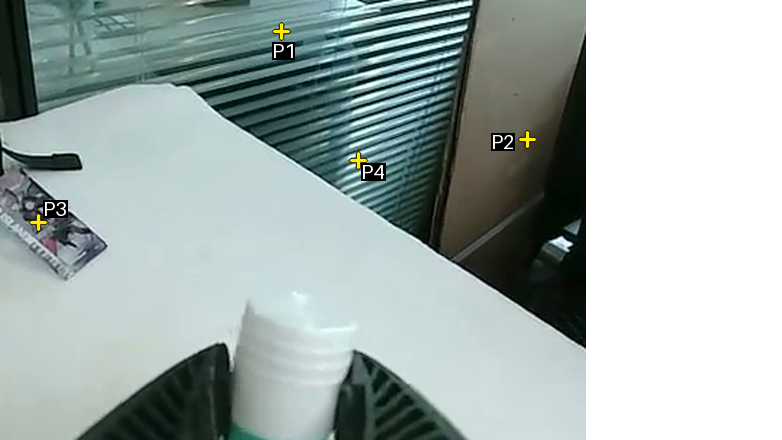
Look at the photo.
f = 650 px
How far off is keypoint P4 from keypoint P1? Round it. 0.31 metres
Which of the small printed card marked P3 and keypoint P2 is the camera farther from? Keypoint P2
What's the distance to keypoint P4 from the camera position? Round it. 1.15 metres
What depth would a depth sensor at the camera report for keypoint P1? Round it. 0.91 metres
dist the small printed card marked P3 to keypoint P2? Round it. 1.18 metres
